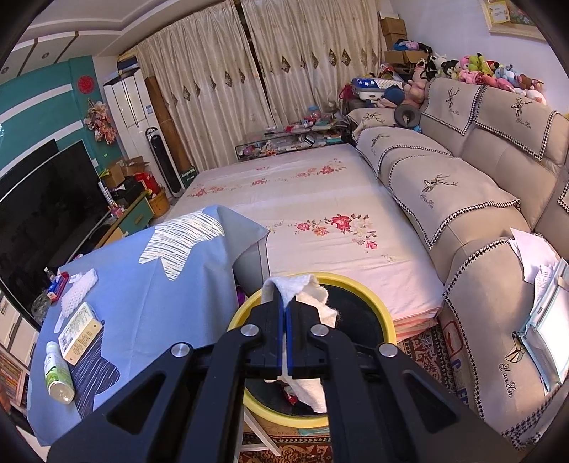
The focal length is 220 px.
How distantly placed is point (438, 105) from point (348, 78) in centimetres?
127.4

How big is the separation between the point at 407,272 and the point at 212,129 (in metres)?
2.632

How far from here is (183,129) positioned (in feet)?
8.014

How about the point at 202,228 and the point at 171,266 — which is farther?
the point at 202,228

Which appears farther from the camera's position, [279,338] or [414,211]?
[414,211]

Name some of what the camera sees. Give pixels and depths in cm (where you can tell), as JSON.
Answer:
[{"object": "yellow-rimmed bin", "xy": [385, 321], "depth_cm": 24.8}, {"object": "white tissue", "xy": [313, 295]}]

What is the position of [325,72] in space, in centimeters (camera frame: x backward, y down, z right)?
(-200.8, -185.8, 49.6)

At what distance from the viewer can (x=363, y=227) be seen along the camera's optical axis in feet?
3.630

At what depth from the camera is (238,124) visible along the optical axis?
2496mm

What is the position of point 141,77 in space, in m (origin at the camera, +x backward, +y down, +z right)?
(-1.658, -1.825, -1.654)

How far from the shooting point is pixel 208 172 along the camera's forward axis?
2.438 m

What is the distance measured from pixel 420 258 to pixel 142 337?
1.024m

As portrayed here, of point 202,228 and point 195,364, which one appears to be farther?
point 202,228

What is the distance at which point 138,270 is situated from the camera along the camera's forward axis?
373 mm

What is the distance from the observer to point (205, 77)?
203.8cm

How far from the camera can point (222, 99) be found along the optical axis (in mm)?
2251

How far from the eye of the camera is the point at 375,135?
1.408 meters

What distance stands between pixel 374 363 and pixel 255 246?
1.662 feet
